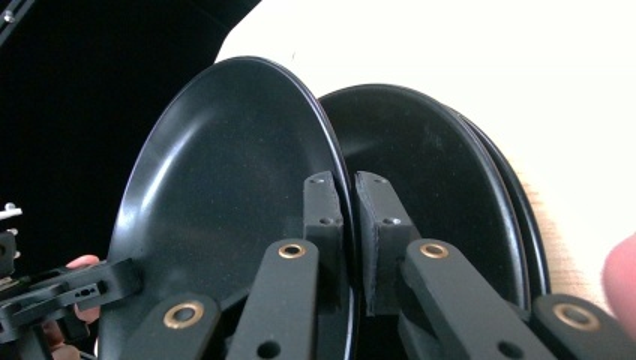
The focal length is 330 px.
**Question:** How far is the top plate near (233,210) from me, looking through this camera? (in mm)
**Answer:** 173 millimeters

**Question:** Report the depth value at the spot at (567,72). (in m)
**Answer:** 0.133 meters

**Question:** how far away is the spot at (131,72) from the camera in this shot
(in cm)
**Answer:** 96.6 centimeters

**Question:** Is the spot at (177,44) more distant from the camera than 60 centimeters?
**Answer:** yes

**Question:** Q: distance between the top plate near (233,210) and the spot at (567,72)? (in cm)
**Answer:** 16.5 centimeters

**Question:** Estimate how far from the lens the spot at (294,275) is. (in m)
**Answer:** 0.061 meters

